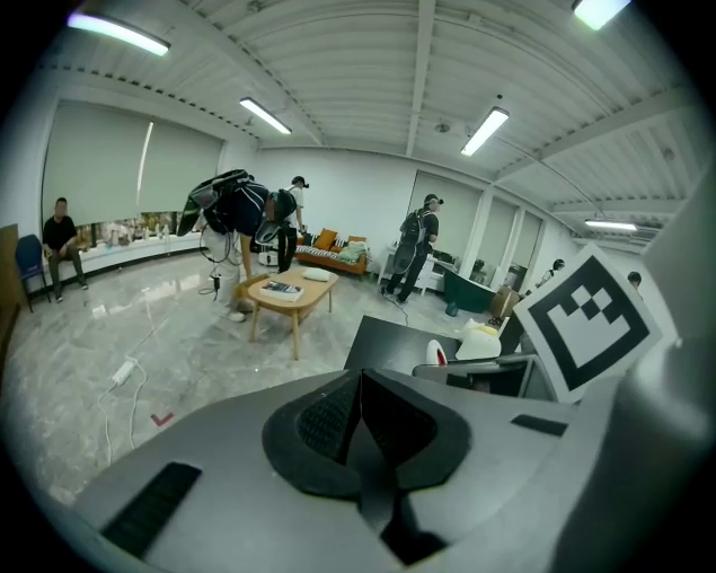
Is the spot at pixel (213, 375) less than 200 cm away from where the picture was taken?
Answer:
Yes.
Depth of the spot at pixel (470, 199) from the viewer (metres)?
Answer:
3.143 m.
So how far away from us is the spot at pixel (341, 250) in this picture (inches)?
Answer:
141.0 in.
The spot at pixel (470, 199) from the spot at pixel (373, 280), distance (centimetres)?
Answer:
287.6 cm.
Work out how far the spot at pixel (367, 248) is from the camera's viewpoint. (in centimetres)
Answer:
340.9 cm.
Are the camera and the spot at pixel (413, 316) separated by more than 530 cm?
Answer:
No.
